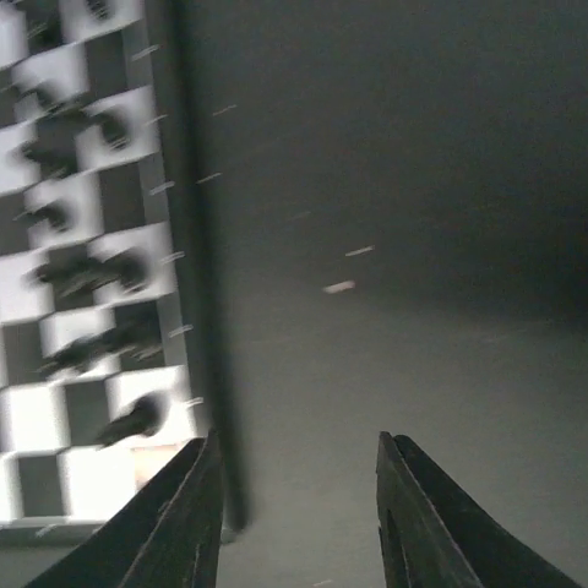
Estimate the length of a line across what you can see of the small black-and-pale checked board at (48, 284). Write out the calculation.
Physical size: about 23.6 cm
Edges: (48, 47), (48, 542)
Size in pixels = 542 - 47 = 495 px
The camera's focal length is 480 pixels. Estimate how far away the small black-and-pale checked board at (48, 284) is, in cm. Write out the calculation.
Distance = focal length * physical size / size in pixels = 480 * 23.6 / 495 = 22.9 cm
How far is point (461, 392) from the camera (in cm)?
19.3
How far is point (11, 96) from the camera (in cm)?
23.4
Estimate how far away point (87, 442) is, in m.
0.218
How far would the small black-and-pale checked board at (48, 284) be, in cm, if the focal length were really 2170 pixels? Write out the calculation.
Distance = focal length * physical size / size in pixels = 2170 * 23.6 / 495 = 103.5 cm
